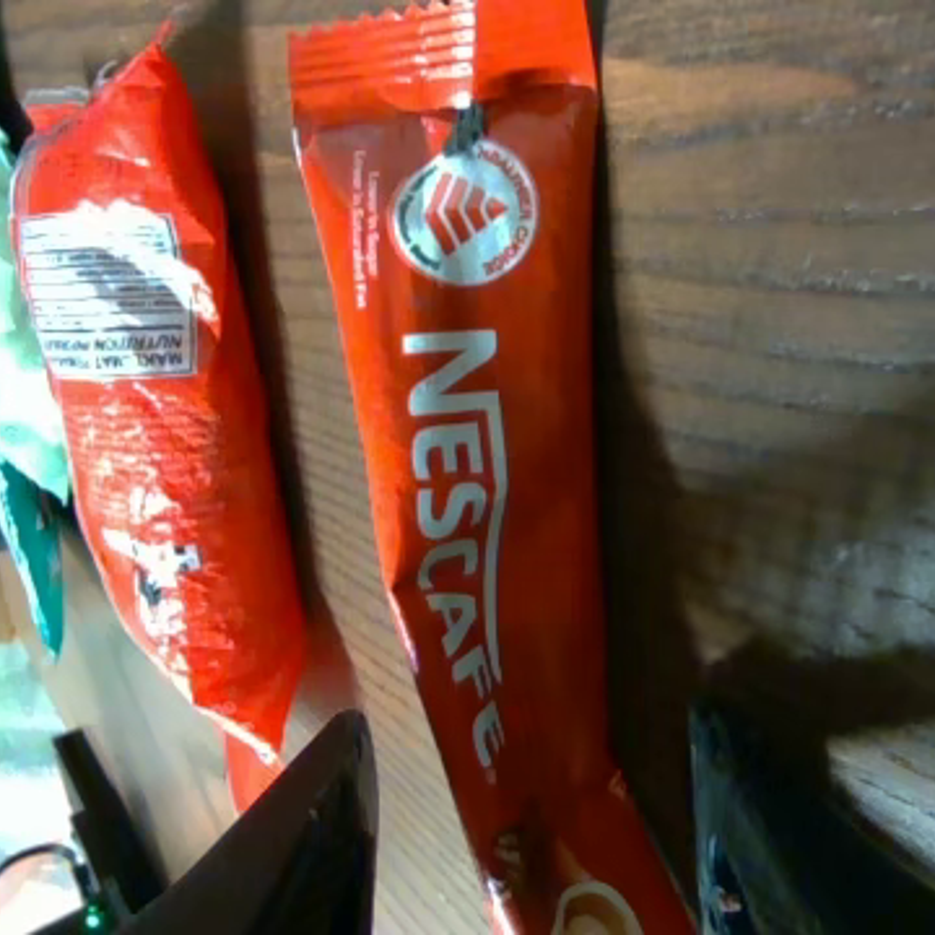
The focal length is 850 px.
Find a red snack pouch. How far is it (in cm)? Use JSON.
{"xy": [118, 224], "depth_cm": 15.0}
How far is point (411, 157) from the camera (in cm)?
8.4
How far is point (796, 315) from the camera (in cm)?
7.4
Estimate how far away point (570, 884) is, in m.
0.096
